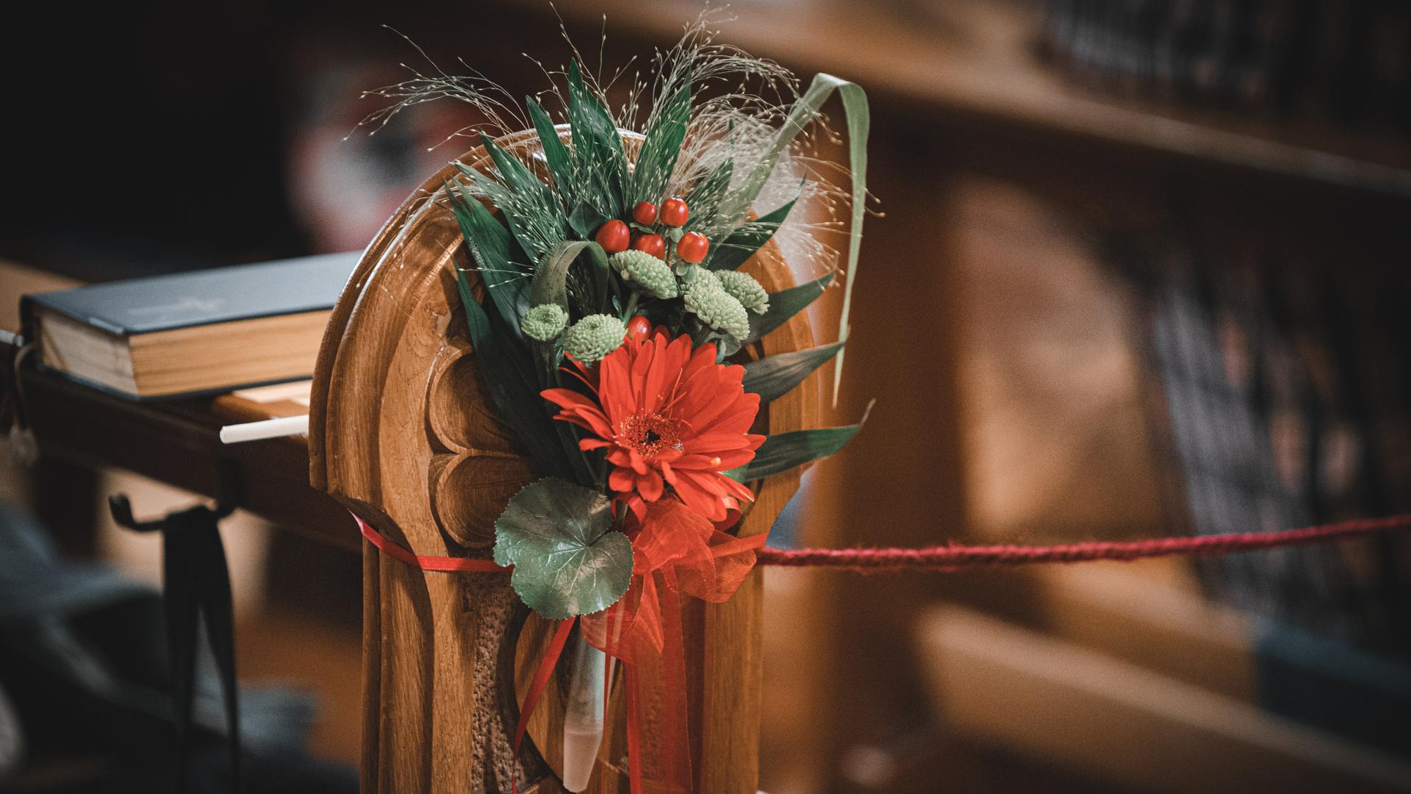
The object referred to as the floral arrangement at (639, 320) is roughly 301mm long.
A string stretched from the black book at (189, 326) to the red ribbon at (635, 631) would measure 317mm.
The real width of the carved wooden panel at (450, 506) is roughly 239mm.
